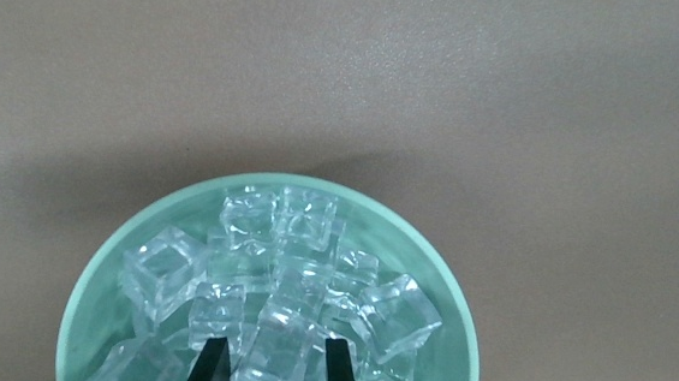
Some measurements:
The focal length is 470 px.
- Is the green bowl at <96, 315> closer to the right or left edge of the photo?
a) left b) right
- a) left
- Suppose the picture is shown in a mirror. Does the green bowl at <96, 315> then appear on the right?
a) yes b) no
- a) yes
